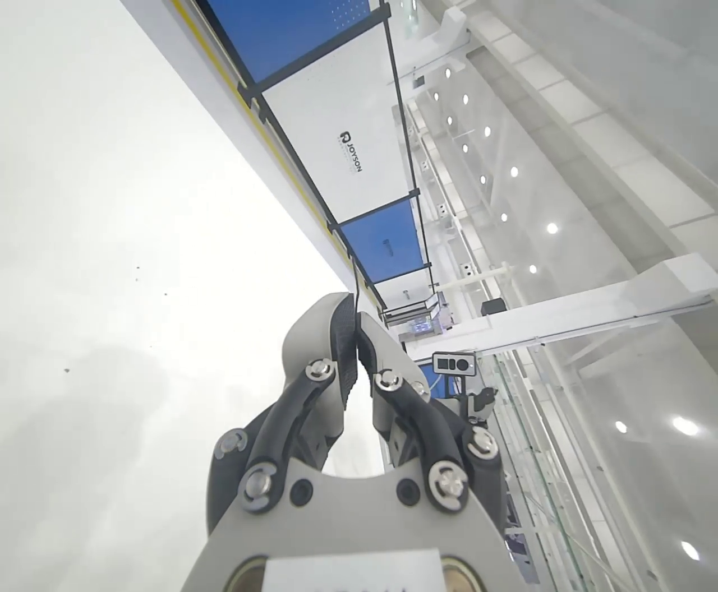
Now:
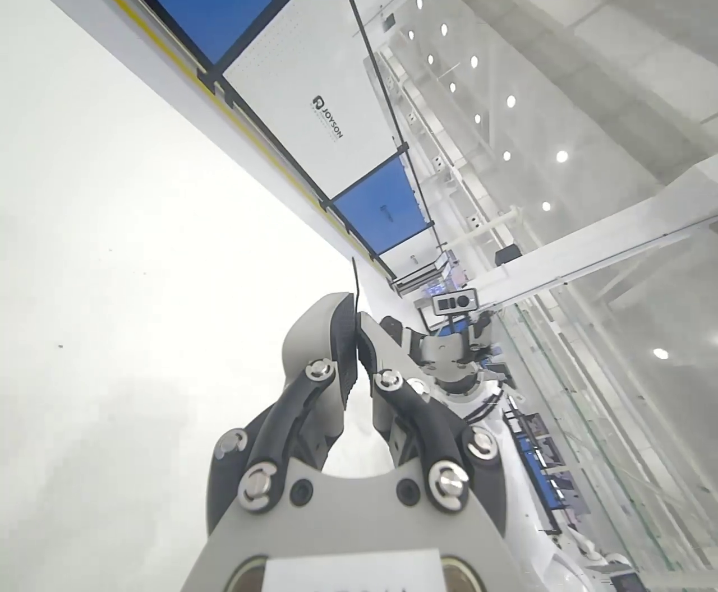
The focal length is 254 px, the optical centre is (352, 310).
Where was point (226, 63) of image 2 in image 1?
[267, 84]
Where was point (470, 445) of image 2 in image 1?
on the gripper
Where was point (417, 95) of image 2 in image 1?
[432, 148]
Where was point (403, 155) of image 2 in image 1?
[413, 198]
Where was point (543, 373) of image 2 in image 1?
[511, 428]
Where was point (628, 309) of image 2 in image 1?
[597, 379]
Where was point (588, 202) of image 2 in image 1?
[571, 273]
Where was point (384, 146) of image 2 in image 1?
[397, 187]
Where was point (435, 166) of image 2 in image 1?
[438, 212]
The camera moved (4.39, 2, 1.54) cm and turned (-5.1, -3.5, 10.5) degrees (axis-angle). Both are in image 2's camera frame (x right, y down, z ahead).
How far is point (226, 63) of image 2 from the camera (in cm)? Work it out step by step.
Same point in image 1: (267, 84)
Lens distortion: small
With the camera's turn undone = (267, 84) rotated by (5.1, 3.5, -10.5) degrees = (234, 66)
Shift in x = 234 - 226 = 8 px, too small to triangulate
Depth ≈ 150.5 cm
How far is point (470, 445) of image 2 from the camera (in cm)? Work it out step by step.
Same point in image 1: it moves with the camera, so can't triangulate
Depth ≈ 6.8 cm
